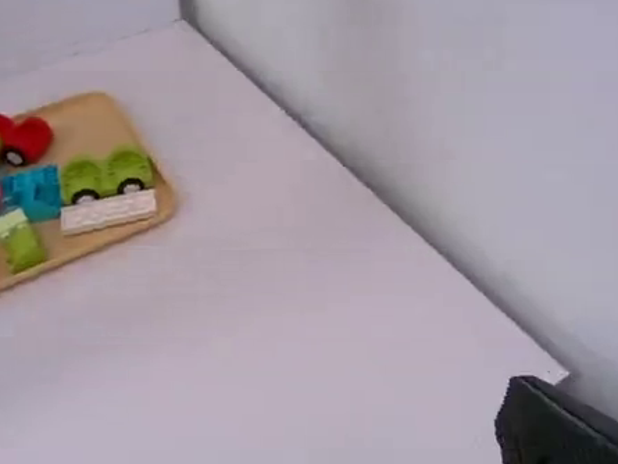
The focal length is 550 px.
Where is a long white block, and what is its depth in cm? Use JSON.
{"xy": [109, 213], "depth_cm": 54.9}
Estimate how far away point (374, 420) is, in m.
0.401
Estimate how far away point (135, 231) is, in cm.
54.3
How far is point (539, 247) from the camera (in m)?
0.428
